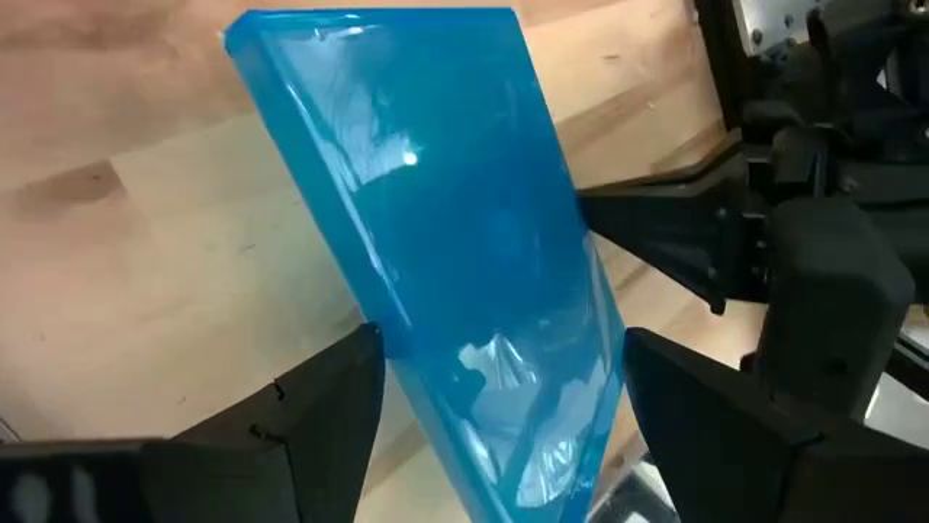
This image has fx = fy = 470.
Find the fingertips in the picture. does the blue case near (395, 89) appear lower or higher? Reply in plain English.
In the picture, the blue case near (395, 89) appears higher than the fingertips.
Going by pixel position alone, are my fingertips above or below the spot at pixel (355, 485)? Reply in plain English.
In the photo, the fingertips are above the spot at pixel (355, 485).
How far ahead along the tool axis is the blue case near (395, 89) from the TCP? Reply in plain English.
Projected onto the approach axis, the distance from the fingertips to the blue case near (395, 89) comes to 3.2 centimetres.
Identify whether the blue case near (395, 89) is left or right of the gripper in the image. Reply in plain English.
In this image, the blue case near (395, 89) sits on the gripper's left.
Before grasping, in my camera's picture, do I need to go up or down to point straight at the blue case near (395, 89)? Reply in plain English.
To line up on the blue case near (395, 89), the camera view shows the gripper should go up.
